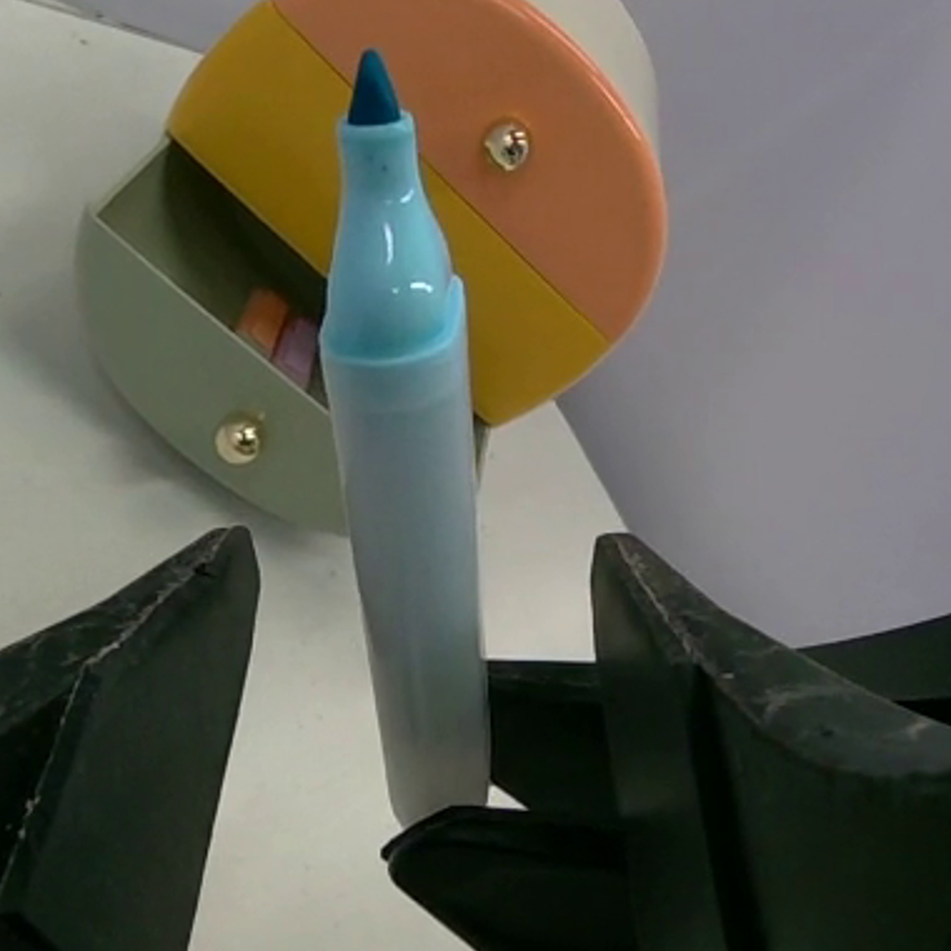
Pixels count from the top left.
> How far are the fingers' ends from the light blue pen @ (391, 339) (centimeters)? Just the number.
6.1
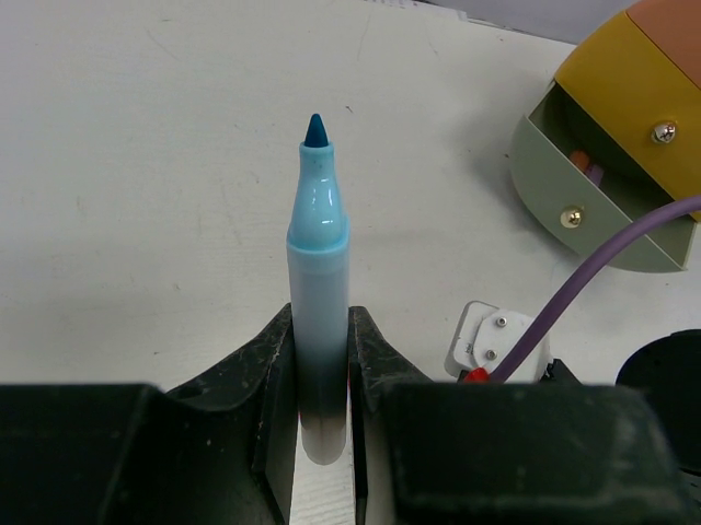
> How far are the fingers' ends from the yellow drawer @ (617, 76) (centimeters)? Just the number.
42.0
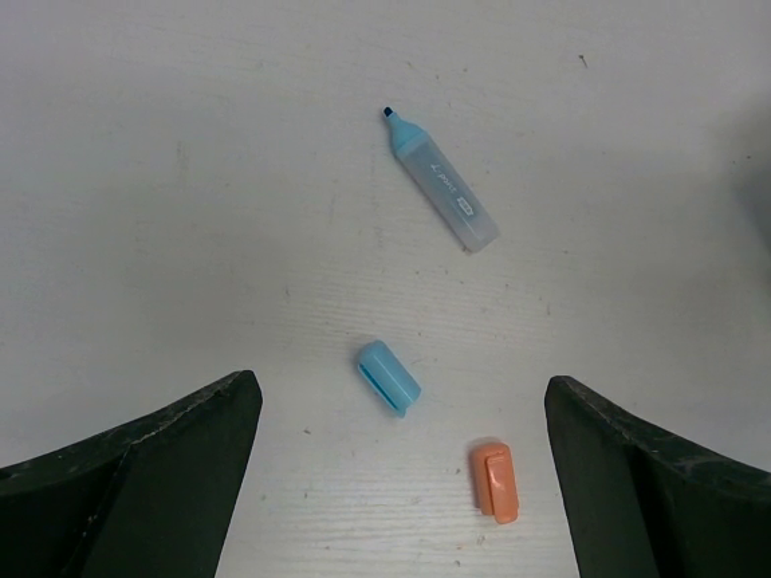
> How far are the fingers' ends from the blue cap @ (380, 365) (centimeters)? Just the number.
14.8
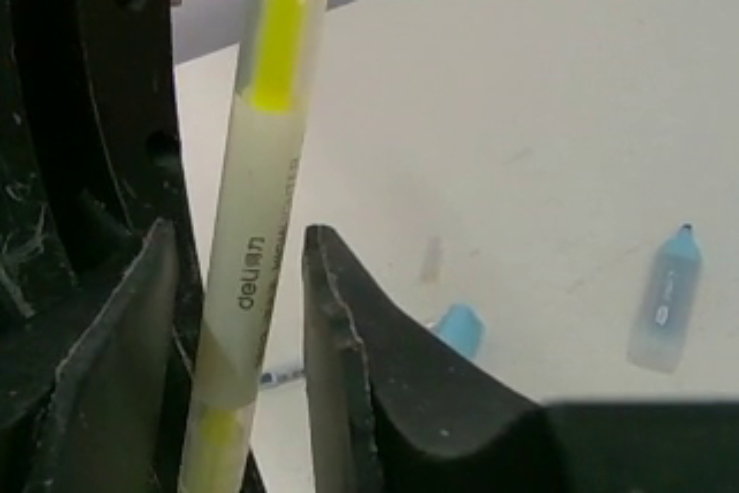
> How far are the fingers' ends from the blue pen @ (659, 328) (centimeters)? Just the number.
40.3
